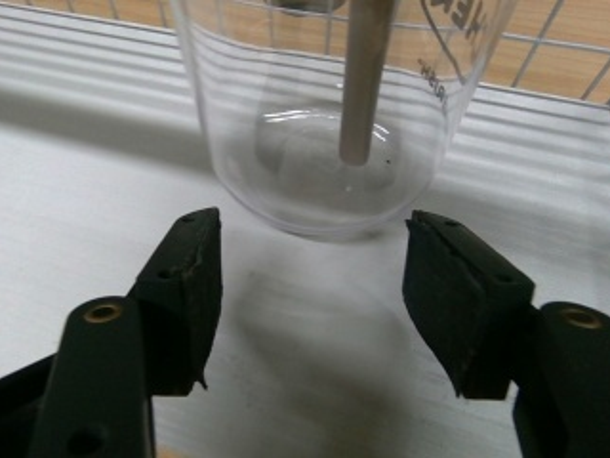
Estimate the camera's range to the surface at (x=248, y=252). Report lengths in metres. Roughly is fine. 0.12 metres
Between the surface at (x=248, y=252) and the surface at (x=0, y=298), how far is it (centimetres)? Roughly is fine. 7 centimetres
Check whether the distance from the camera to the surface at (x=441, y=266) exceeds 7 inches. no
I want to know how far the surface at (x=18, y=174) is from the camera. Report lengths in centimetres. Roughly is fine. 14 centimetres
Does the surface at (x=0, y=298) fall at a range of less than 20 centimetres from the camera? yes
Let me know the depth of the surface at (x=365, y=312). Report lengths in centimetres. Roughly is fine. 12 centimetres
